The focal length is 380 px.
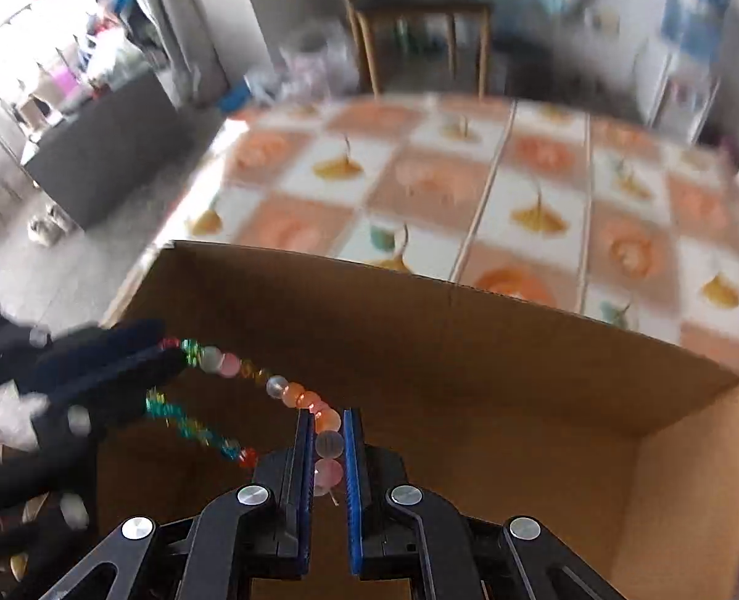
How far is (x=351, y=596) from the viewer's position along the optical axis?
174 mm

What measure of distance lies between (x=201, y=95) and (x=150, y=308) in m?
1.580

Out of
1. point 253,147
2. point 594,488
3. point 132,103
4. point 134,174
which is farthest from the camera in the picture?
point 134,174

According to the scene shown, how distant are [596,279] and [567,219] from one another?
0.063 meters

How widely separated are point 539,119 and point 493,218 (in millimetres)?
189

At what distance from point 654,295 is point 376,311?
0.794 feet

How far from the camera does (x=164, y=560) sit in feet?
0.174

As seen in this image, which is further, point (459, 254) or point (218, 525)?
point (459, 254)

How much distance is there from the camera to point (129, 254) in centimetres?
101.4

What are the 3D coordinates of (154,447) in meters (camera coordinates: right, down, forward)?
(-0.132, 0.090, 0.194)

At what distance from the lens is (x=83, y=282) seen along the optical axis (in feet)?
3.279

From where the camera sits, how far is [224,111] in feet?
4.334

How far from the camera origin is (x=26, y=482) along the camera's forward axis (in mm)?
63

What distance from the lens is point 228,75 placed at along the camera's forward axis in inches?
53.26

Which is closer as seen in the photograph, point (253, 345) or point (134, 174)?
point (253, 345)

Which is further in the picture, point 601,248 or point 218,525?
point 601,248

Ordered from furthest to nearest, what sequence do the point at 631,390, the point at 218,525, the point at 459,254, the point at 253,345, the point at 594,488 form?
the point at 459,254, the point at 253,345, the point at 594,488, the point at 631,390, the point at 218,525

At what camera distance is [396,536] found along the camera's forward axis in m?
0.066

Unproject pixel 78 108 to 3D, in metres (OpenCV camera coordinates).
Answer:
(-0.941, -0.674, 0.870)

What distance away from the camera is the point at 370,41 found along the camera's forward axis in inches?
33.79

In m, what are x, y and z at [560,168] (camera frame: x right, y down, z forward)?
(0.194, -0.134, 0.333)

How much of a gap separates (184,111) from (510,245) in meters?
1.602

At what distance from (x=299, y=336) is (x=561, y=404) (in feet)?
0.545
